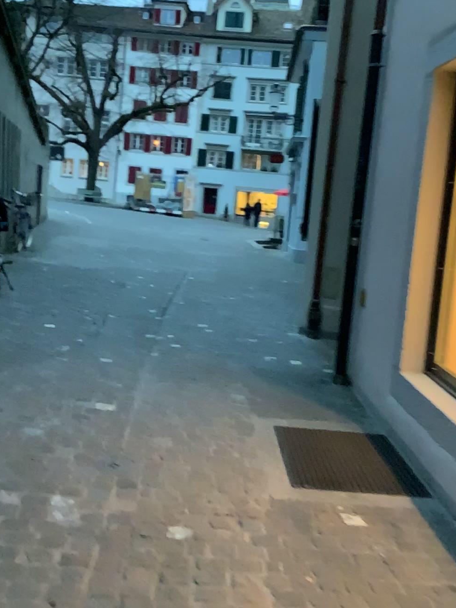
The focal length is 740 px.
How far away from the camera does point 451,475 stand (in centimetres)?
319

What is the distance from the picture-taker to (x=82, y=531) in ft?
8.97

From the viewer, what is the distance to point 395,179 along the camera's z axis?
445 cm

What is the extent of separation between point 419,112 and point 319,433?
74.2 inches

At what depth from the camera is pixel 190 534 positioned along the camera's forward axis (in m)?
2.80

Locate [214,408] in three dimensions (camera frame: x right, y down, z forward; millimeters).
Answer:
(-79, 617, 4444)

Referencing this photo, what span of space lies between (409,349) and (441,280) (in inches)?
17.0

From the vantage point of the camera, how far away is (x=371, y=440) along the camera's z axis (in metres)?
4.16

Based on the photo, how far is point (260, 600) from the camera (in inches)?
94.5

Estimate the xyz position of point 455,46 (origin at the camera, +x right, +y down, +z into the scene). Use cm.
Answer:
(109, -124, 350)

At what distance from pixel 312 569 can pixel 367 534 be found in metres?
0.40

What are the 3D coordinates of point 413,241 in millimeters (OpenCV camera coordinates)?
(1037, -349, 4147)

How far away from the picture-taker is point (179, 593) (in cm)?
240

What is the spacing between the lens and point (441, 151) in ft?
13.3

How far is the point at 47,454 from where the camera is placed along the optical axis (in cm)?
342
